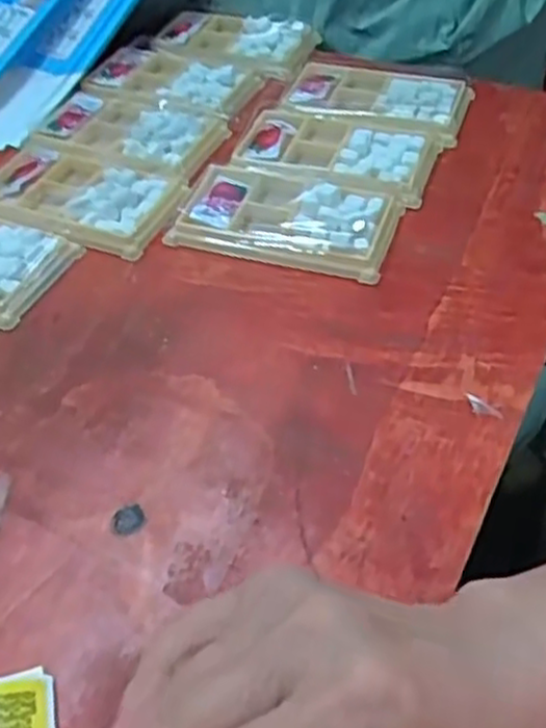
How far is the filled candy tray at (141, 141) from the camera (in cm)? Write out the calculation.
Endpoints: (53, 112), (216, 150)
Real span ≈ 12.5 cm
Span in the image = √((216 - 53)² + (150 - 112)²) = 167 px
Focal length ≈ 770 px
Distance = focal length · real span / span in the image = 770 · 12.5 / 167 = 57.6 cm
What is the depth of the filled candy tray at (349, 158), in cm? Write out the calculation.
Endpoints: (251, 128), (430, 174)
Real span ≈ 12.8 cm
Span in the image = √((430 - 251)² + (174 - 128)²) = 185 px
Distance = focal length · real span / span in the image = 770 · 12.8 / 185 = 53.3 cm
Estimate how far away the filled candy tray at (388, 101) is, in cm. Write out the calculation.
Endpoints: (297, 79), (466, 111)
Real span ≈ 13.1 cm
Span in the image = √((466 - 297)² + (111 - 79)²) = 172 px
Distance = focal length · real span / span in the image = 770 · 13.1 / 172 = 58.6 cm
